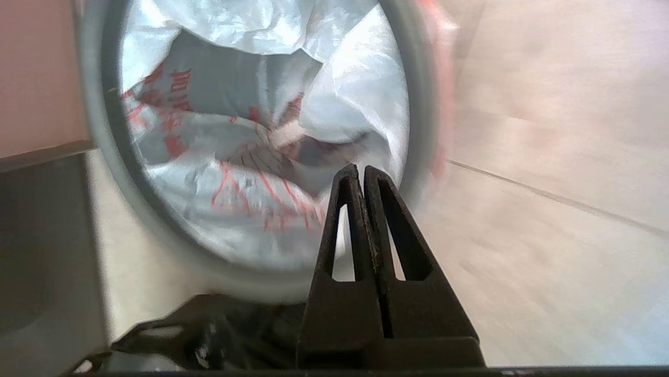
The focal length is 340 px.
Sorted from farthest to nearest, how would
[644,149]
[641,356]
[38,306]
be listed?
[38,306] > [641,356] > [644,149]

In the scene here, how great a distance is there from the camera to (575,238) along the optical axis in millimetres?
410

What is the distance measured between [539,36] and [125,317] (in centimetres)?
104.2

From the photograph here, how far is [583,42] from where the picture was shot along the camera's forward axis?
34.6 cm

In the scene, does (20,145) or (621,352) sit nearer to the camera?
(621,352)

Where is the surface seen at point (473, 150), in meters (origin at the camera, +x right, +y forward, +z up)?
(0.173, 0.421, 0.049)

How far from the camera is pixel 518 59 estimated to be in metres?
0.371

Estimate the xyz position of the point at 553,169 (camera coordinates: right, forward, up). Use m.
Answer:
(0.257, 0.395, 0.023)

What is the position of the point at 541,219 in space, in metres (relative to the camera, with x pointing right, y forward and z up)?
(0.257, 0.418, -0.037)

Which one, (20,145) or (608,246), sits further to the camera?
(20,145)

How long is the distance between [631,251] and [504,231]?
0.447 ft

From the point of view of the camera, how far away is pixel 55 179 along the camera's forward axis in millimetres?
732

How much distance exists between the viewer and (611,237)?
0.395 metres

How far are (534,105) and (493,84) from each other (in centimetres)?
5.1

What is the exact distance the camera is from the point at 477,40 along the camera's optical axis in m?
0.380

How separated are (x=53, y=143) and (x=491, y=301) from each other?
786 millimetres

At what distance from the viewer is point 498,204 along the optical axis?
1.417 ft

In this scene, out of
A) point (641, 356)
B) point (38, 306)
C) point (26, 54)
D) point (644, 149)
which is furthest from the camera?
point (38, 306)

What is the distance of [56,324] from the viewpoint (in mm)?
877

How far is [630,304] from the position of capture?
1.349 ft

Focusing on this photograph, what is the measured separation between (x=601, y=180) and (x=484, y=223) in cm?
13.6

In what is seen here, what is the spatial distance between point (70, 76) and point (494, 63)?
689 mm

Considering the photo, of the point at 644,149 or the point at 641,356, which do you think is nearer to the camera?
the point at 644,149
